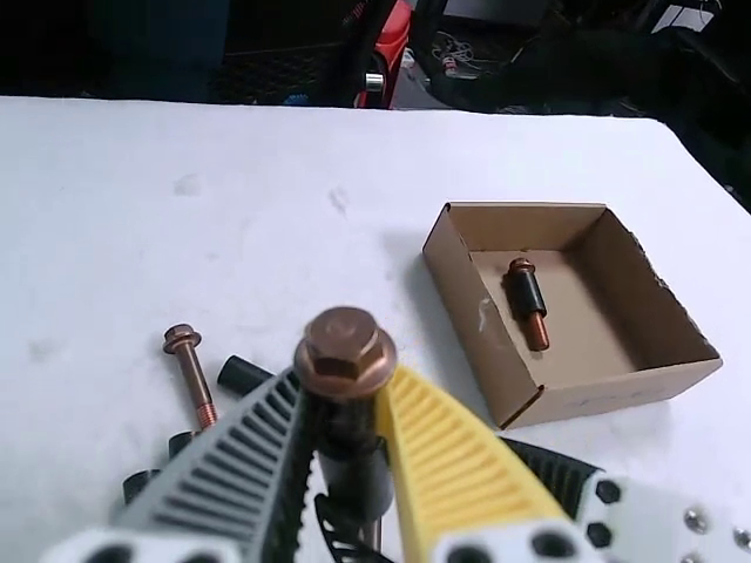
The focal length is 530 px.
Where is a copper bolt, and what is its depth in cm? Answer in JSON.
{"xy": [344, 351], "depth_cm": 10.9}
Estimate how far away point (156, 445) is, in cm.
26.3
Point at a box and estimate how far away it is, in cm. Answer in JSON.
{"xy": [469, 316], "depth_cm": 34.2}
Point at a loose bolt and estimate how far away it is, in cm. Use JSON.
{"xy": [188, 370], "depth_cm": 28.1}
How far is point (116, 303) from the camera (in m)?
0.305
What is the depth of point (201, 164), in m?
0.394
